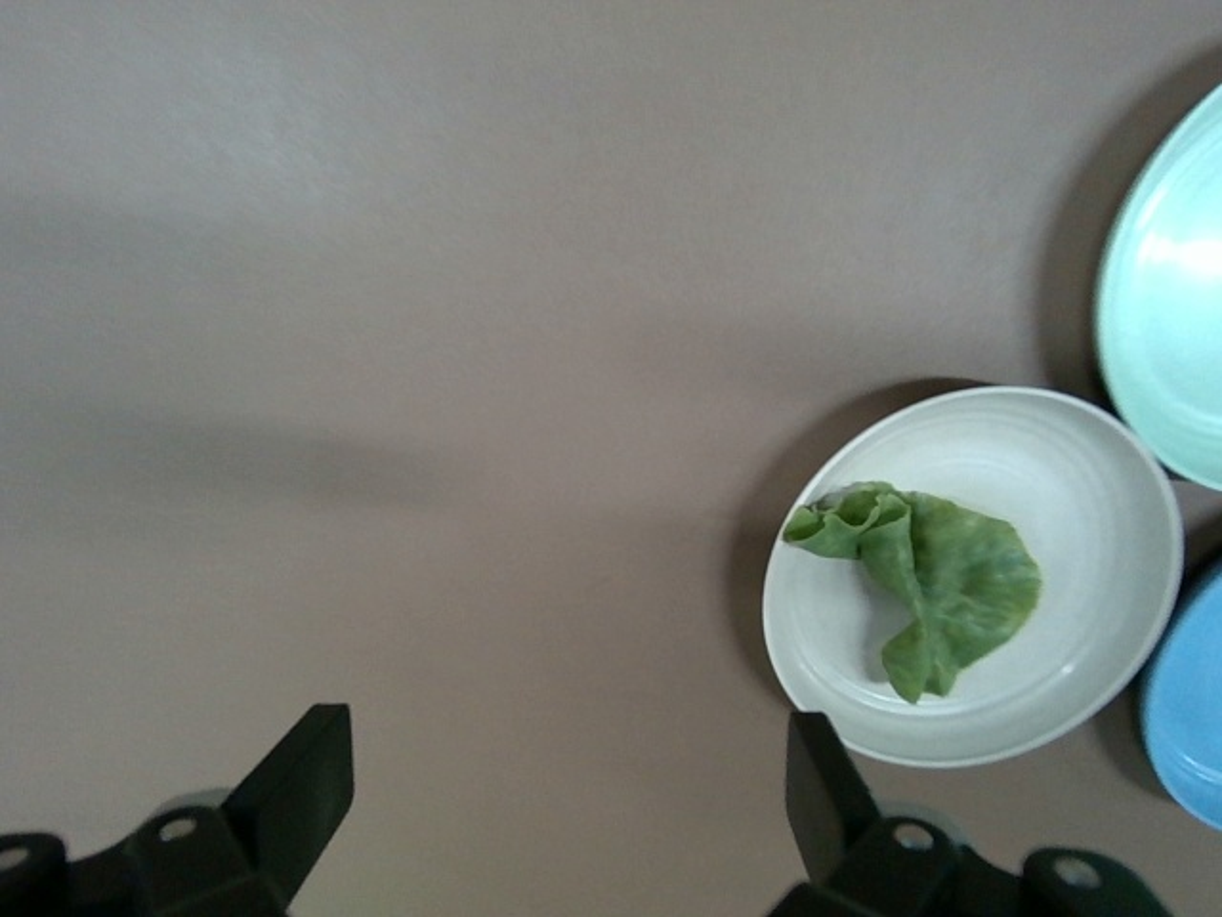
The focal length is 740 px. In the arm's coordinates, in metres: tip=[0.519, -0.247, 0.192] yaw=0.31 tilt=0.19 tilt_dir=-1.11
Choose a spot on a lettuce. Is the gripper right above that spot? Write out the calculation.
Lettuce: pixel (927, 583)
Going straight down, the gripper lands at: (582, 487)
Error right in the image ≈ 0.164 m
Error up in the image ≈ -0.049 m
Image right, in the arm's axes = (cos(yaw), sin(yaw)) = (cos(0.31), sin(0.31)) = (0.952, 0.305)
Image up, in the arm's axes = (-sin(yaw), cos(yaw)) = (-0.305, 0.952)
Move = error right × image right + error up × image up = 0.164 × (0.952, 0.305) + (-0.049) × (-0.305, 0.952) = (0.171, 0.003) m
New position = tip + move = (0.519, -0.247) + (0.171, 0.003) = (0.690, -0.244) m
Length of the move = √(0.171² + 0.003²) = 0.171 m
Lined up (within 0.02 m)? 0.171 ≥ 0.02, so no
